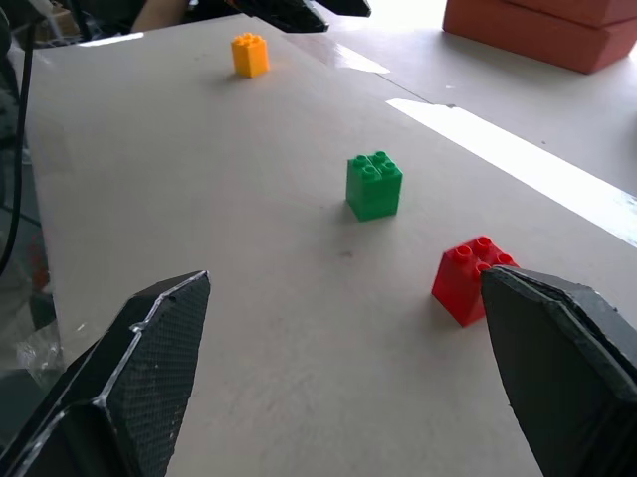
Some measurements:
is the camera less than 130 millimetres away from the red cube at [470, 279]
Yes or no? Answer: no
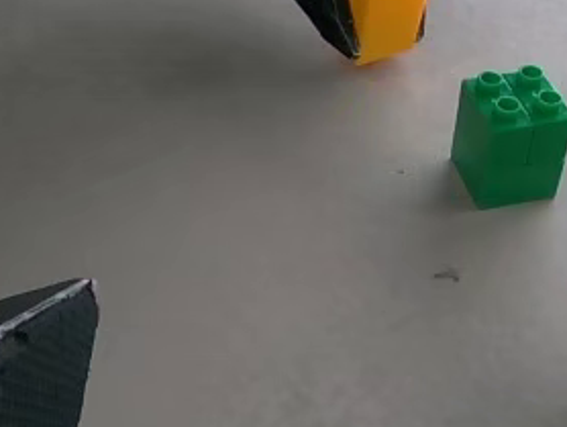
is the camera less than 100 millimetres away from point [233, 356]
Yes or no? Answer: no
